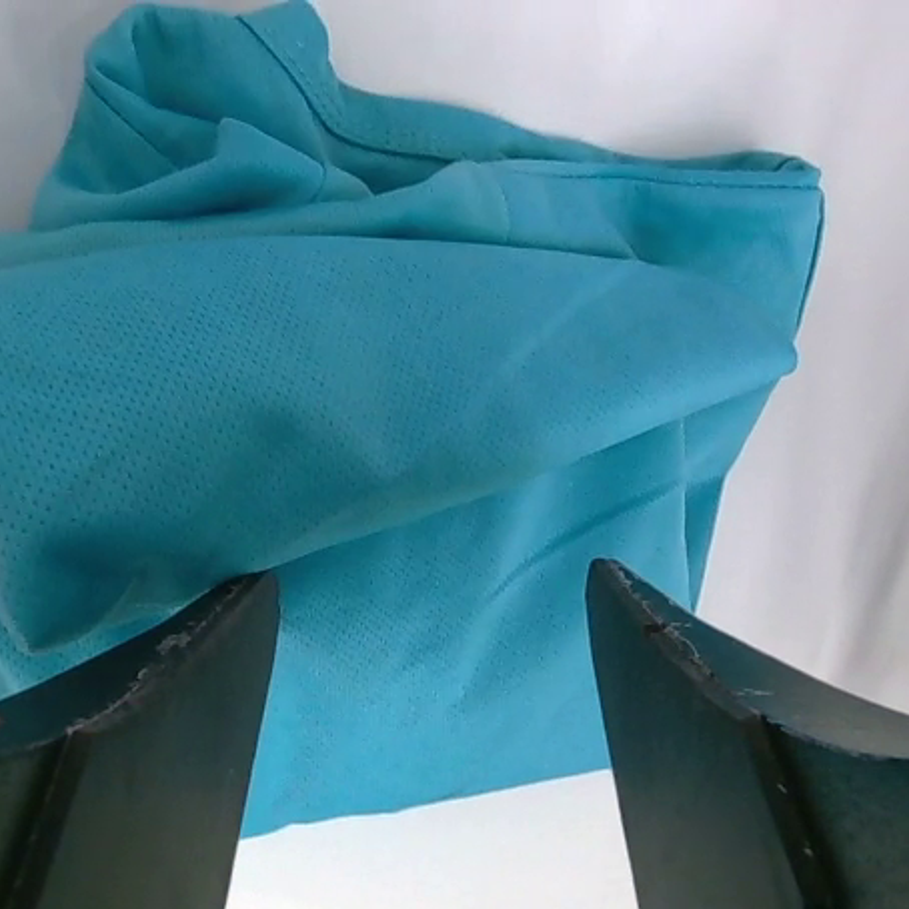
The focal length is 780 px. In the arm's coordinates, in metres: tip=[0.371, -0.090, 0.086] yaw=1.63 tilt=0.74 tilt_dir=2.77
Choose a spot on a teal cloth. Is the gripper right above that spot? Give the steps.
Teal cloth: pixel (407, 355)
Spot straight below the gripper: (409, 561)
Error right in the picture: about 0.000 m
Error up in the picture: about 0.042 m
Picture right, in the arm's axes = (cos(yaw), sin(yaw)) = (cos(1.63), sin(1.63)) = (-0.059, 0.998)
Picture up, in the arm's axes = (-sin(yaw), cos(yaw)) = (-0.998, -0.059)
Move = error right * picture right + error up * picture up = 0.000 * (-0.059, 0.998) + 0.042 * (-0.998, -0.059) = (-0.042, -0.002) m
Target = tip + move = (0.371, -0.090) + (-0.042, -0.002) = (0.329, -0.092) m
Distance to move = sqrt((-0.042)^2 + (-0.002)^2) = 0.042 m
Lined up (within 0.02 m)? 0.042 >= 0.02, so no
